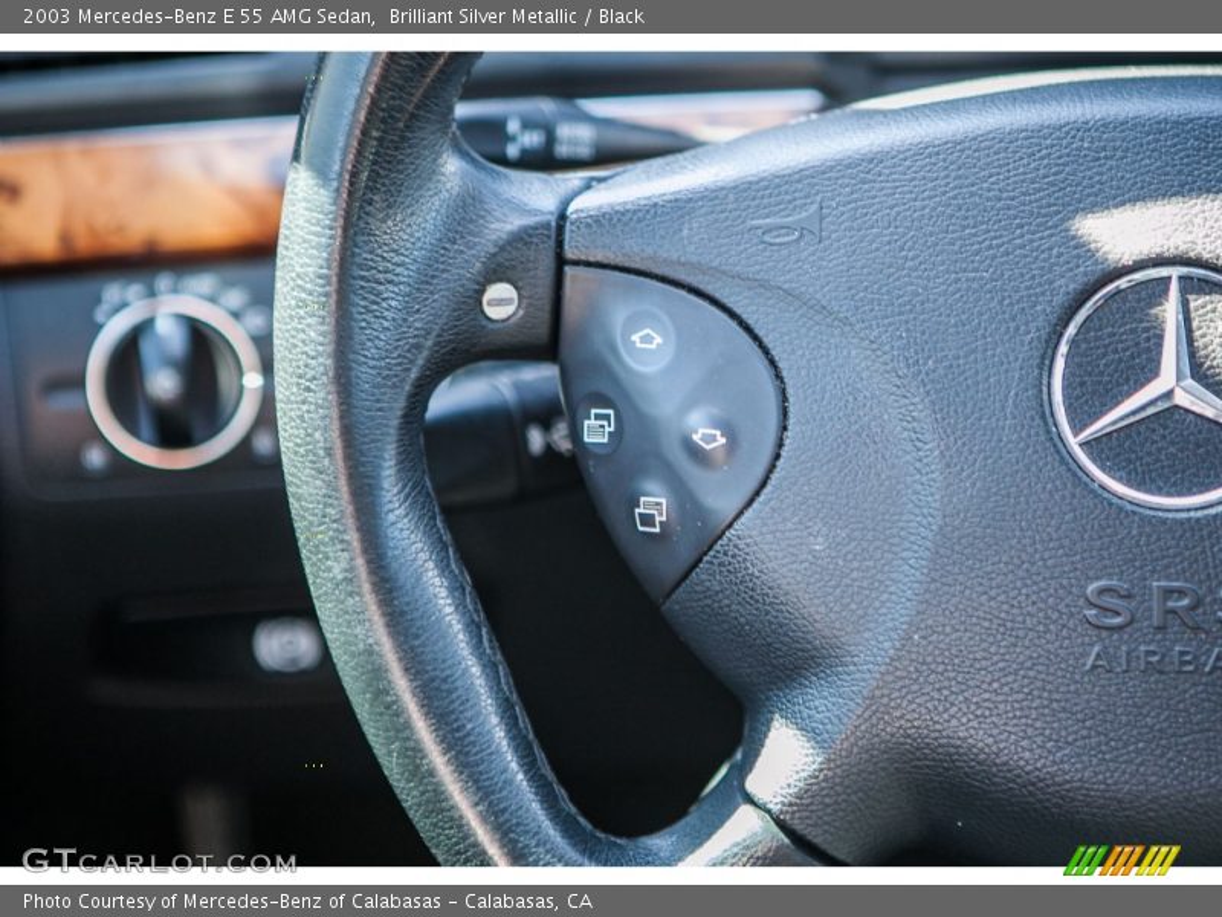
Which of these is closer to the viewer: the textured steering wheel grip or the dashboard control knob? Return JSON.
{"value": "textured steering wheel grip"}
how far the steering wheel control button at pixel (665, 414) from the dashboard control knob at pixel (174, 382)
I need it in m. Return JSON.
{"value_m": 0.198}
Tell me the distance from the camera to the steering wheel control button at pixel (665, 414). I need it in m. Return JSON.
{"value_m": 0.543}
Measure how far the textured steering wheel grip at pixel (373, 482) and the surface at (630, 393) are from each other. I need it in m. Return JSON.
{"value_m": 0.066}
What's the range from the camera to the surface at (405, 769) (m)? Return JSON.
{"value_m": 0.526}
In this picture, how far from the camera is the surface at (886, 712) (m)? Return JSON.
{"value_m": 0.535}
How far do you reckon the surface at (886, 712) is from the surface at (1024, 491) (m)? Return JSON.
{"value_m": 0.061}
